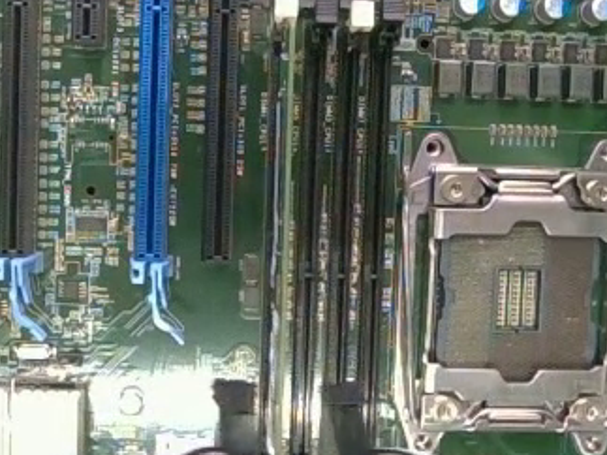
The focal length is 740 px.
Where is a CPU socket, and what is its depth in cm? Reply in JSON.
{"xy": [515, 337], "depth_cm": 23.5}
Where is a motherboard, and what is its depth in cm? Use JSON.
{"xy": [181, 121], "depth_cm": 23.2}
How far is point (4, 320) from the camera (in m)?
0.232
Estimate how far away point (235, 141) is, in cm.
23.1
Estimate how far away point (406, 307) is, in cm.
23.4
